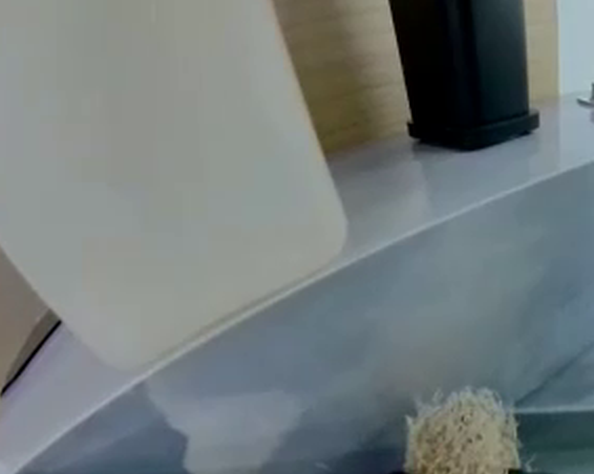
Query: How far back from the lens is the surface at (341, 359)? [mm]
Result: 87
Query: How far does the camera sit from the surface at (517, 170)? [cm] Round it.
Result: 9
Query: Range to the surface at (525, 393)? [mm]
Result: 125
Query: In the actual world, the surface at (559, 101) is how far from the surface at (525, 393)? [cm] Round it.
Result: 21
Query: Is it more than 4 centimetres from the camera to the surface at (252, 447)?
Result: Yes.
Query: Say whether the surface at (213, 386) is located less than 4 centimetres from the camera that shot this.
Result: No.
